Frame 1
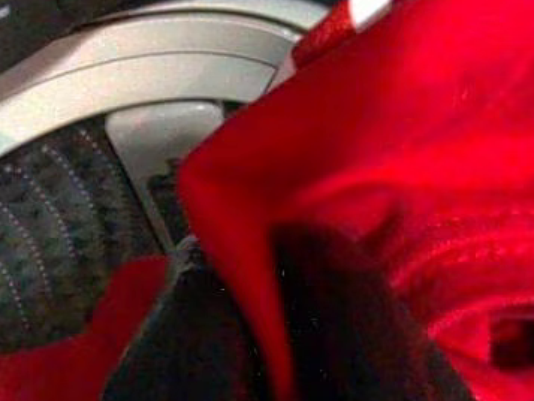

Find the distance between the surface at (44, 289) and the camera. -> 22.2 inches
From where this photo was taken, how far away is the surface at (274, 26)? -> 17.6 inches
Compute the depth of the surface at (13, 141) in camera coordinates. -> 16.8 inches
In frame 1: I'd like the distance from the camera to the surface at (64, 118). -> 17.3 inches
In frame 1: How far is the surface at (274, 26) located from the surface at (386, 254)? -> 14.9 inches
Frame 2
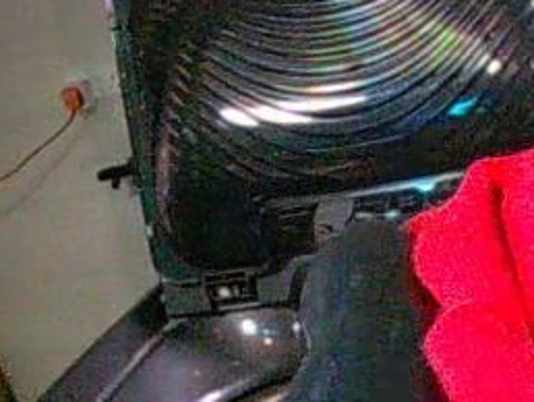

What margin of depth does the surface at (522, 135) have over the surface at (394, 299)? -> 23.1 inches
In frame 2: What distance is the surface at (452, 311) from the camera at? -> 2.7 inches
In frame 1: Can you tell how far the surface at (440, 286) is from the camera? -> 3.7 inches
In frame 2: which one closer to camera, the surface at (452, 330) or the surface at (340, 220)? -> The surface at (452, 330)
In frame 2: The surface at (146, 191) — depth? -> 32.5 inches
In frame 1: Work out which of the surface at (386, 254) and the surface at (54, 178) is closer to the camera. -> The surface at (386, 254)
